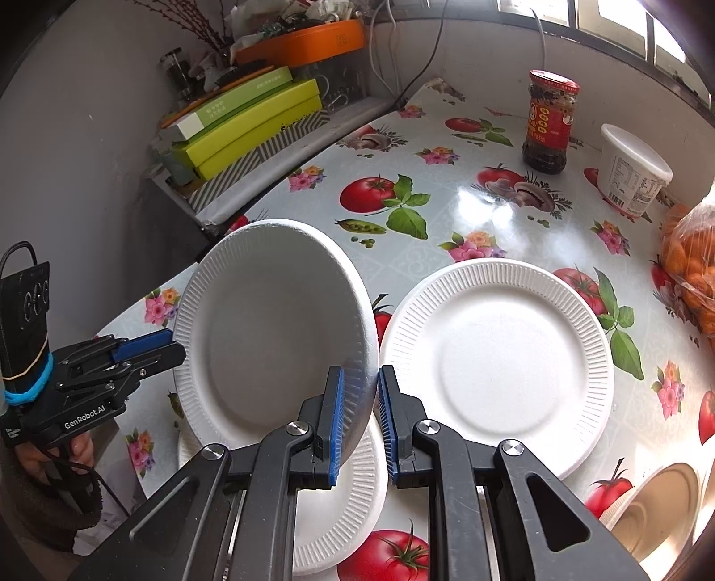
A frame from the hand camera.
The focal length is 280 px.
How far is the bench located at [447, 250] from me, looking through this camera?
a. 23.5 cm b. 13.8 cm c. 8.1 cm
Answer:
a
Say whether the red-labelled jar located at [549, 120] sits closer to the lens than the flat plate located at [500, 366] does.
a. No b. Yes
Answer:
a
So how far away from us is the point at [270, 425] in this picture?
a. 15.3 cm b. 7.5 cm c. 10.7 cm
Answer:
a
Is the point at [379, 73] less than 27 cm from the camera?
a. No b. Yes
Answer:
a
